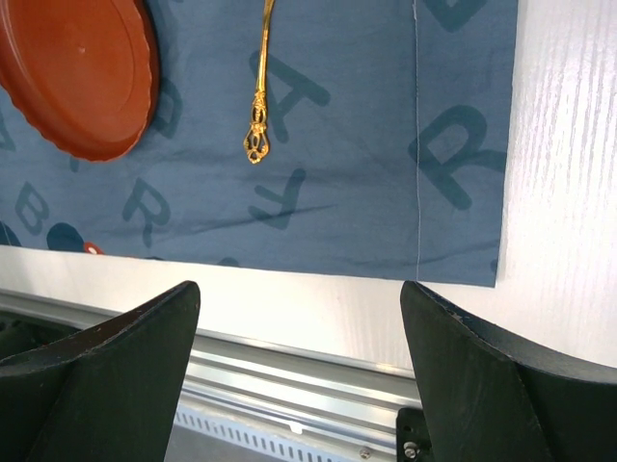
**Question:** Tell me whether the gold fork seen at (255,141) is left or right of the end effector.
**Answer:** left

**Question:** Does the red plate seen at (80,58) appear on the left or right relative to the tool tip?
**Answer:** left

**Question:** How far ahead of the fingertips, in the direction they point, is the red plate seen at (80,58)?
**Answer:** about 8.8 in

**Question:** How far must you still advance to be level with the gold fork seen at (255,141)?
**Answer:** about 5.8 in

